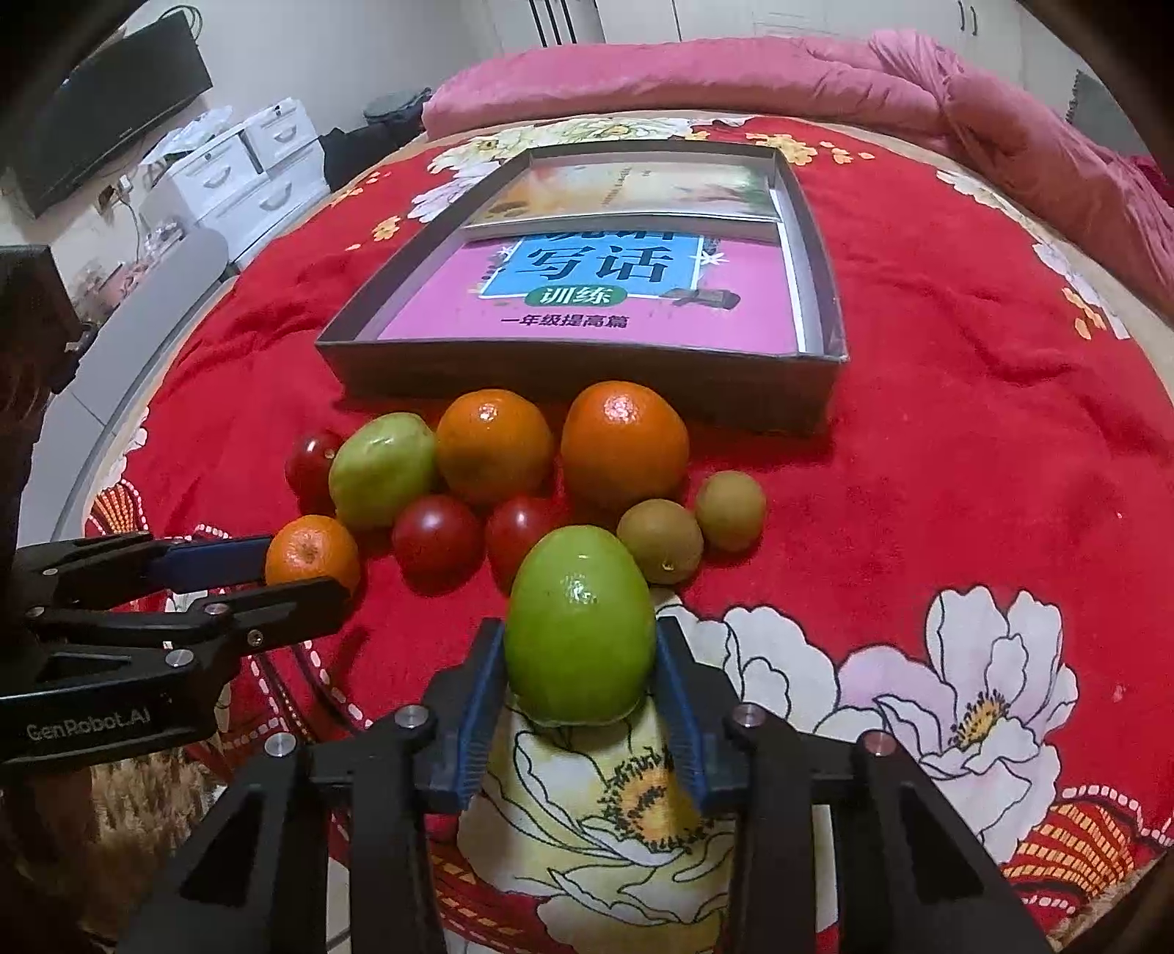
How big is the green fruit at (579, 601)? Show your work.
Physical span ≈ 5.1 cm
Edges: (578, 525), (581, 726)
Span in the image = √((581 − 578)² + (726 − 525)²) = 201 px
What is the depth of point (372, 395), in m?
0.20
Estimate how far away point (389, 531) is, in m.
0.16
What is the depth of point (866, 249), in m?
0.19
